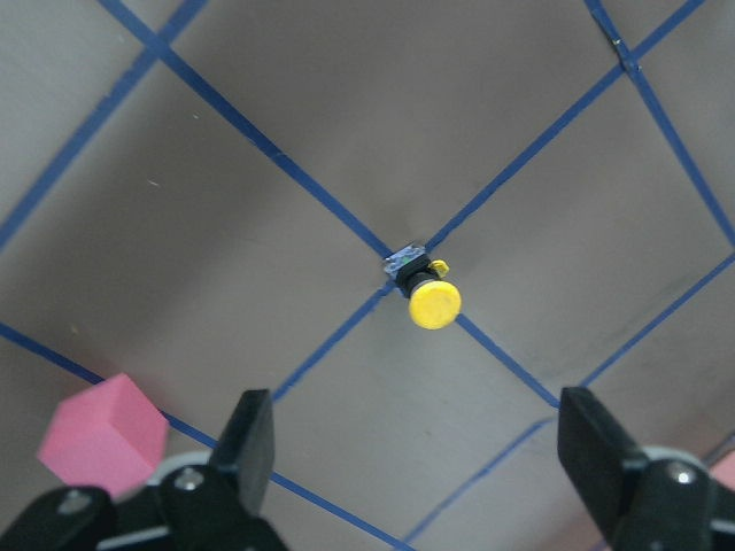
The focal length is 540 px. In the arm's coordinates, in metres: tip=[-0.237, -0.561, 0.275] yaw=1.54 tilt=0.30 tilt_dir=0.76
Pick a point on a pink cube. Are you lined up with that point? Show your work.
Pink cube: at (106, 436)
Where the gripper would land: (321, 184)
Error right in the picture ≈ -0.172 m
Error up in the picture ≈ -0.160 m
Picture right, in the arm's axes = (cos(yaw), sin(yaw)) = (cos(1.54), sin(1.54)) = (0.031, 1.000)
Picture up, in the arm's axes = (-sin(yaw), cos(yaw)) = (-1.000, 0.031)
Move = error right * picture right + error up * picture up = -0.172 * (0.031, 1.000) + (-0.160) * (-1.000, 0.031) = (0.155, -0.177) m
Target = tip + move = (-0.237, -0.561) + (0.155, -0.177) = (-0.082, -0.738) m
Distance to move = sqrt(0.155^2 + (-0.177)^2) = 0.235 m
Lined up (within 0.02 m)? 0.235 >= 0.02, so no
